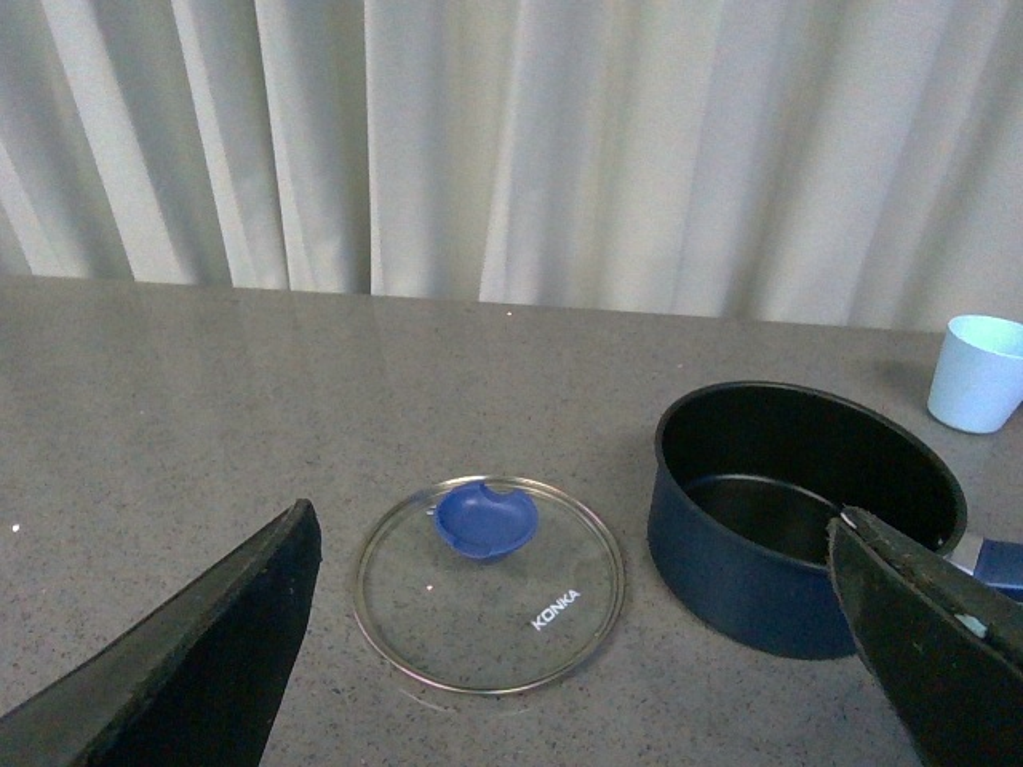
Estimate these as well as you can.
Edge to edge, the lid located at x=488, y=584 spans 167 mm.
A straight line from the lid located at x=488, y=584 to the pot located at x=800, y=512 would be 229 mm long.
